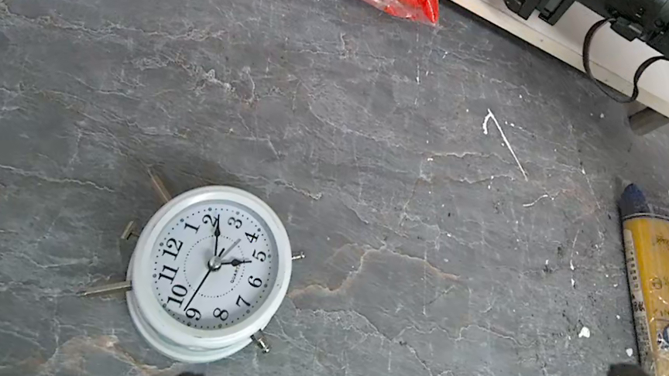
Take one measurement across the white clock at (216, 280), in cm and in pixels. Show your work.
Physical size ~ 7.8 cm
Edges: (146, 224), (267, 321)
Apparent size = sqrt((267 - 146)**2 + (321 - 224)**2) = 155 px
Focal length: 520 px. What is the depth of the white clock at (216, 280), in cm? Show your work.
Depth = focal length * physical size / apparent size = 520 * 7.8 / 155 = 26.2 cm
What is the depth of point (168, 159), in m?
0.330
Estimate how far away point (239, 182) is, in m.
0.346
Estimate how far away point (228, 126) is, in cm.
35.7
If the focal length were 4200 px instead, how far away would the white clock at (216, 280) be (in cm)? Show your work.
Depth = focal length * physical size / apparent size = 4200 * 7.8 / 155 = 211.4 cm
